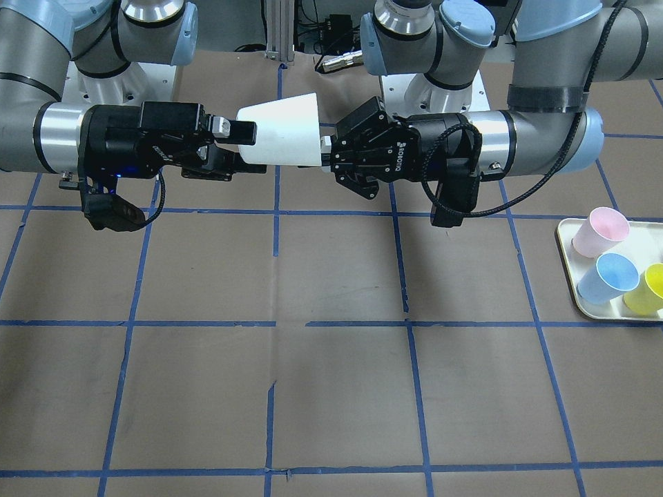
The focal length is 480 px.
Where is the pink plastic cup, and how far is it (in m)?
(604, 227), 0.934 m
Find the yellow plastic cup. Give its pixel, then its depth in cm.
(661, 284), 87.4 cm
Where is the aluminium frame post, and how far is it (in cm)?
(279, 14), 109.2 cm
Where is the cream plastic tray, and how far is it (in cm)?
(574, 264), 93.9 cm
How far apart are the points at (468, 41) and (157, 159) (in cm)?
69.4
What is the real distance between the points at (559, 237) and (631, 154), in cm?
32.9
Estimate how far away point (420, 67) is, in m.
0.97
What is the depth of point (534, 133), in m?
0.52
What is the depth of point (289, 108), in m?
0.49
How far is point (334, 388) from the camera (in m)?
0.80
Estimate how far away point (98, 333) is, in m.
0.83
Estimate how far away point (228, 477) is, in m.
0.72
